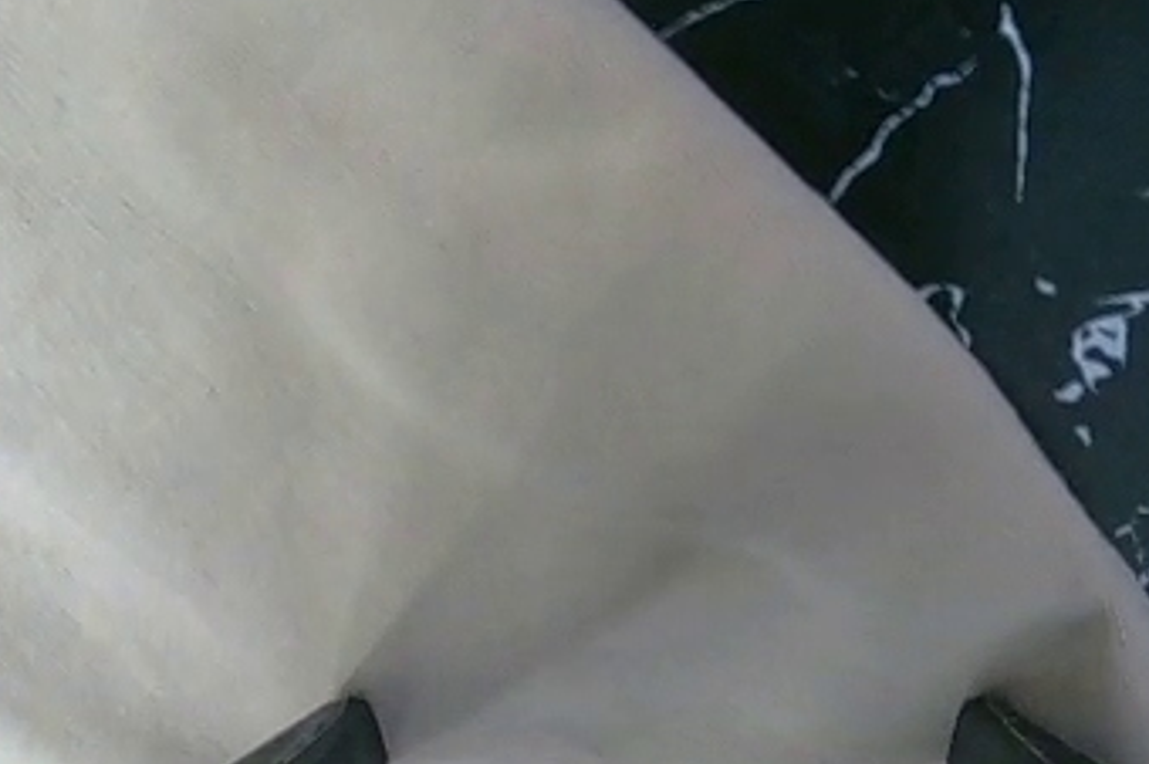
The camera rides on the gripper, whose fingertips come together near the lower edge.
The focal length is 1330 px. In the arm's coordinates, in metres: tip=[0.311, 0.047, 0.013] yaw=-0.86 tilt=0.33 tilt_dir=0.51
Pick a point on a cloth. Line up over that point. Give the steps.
Cloth: pixel (174, 295)
Going straight down, the gripper lands at: (650, 727)
Gap right in the image ≈ -0.043 m
Gap up in the image ≈ 0.053 m
Image right, in the arm's axes = (cos(yaw), sin(yaw)) = (cos(-0.86), sin(-0.86)) = (0.652, -0.758)
Image up, in the arm's axes = (-sin(yaw), cos(yaw)) = (0.758, 0.652)
Move = gap right × image right + gap up × image up = -0.043 × (0.652, -0.758) + 0.053 × (0.758, 0.652) = (0.012, 0.067) m
Goal = tip + move = (0.311, 0.047) + (0.012, 0.067) = (0.323, 0.114) m
Length of the move = √(0.012² + 0.067²) = 0.068 m
Lined up to begin with (within 0.02 m)? 0.068 ≥ 0.02, so no
